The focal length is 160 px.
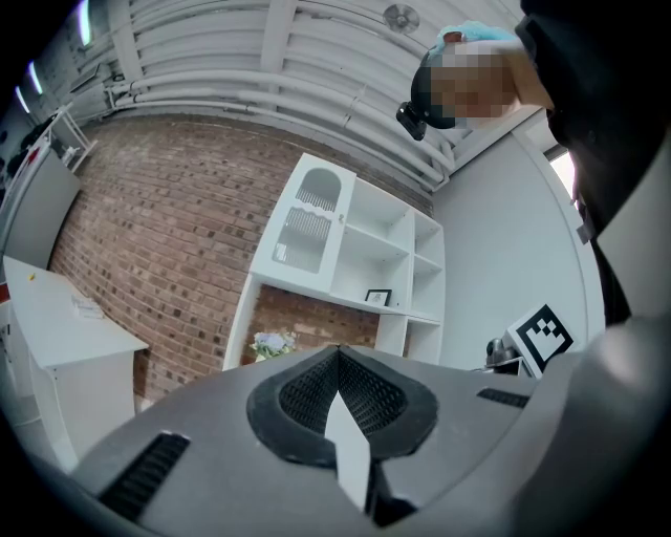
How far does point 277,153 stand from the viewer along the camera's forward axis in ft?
3.322

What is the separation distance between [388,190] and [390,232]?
1.812ft

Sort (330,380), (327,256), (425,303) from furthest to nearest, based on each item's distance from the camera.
1. (425,303)
2. (327,256)
3. (330,380)

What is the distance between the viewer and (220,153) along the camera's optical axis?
854 mm

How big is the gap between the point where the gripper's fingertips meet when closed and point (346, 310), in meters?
0.838

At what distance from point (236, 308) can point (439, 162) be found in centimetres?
178.8

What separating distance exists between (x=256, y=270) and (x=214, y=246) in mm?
476

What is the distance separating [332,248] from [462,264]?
111.2 cm

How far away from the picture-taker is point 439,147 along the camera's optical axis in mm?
1225

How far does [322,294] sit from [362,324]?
0.455m

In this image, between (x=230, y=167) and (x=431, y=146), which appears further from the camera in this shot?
(x=431, y=146)

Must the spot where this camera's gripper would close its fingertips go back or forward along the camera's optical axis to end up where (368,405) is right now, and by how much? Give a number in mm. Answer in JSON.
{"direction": "back", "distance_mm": 39}

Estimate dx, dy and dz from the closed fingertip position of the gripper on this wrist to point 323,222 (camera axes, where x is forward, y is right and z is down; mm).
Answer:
(533, -61, -239)

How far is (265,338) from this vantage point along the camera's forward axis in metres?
0.561

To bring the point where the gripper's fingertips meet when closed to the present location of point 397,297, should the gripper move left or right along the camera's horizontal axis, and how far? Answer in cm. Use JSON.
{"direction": "right", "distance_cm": 31.2}

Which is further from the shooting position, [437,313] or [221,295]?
[437,313]

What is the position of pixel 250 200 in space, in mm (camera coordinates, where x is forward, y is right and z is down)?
(868, -533, -413)

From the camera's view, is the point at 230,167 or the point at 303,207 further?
the point at 230,167

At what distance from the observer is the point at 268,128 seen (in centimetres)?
104.5

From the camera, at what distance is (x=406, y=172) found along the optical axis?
1258mm

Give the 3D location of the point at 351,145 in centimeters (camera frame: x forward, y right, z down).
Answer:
(118.4, 13.8, -107.6)

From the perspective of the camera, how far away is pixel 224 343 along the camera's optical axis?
0.662 metres

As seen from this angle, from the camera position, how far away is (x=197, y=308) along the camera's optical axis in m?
0.648

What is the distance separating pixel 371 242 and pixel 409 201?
95.4 cm

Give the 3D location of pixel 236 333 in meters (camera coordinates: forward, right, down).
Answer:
(0.476, -0.348, 0.230)

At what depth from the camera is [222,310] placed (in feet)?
2.282

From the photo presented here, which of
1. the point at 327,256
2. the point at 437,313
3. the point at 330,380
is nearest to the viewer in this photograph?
the point at 330,380
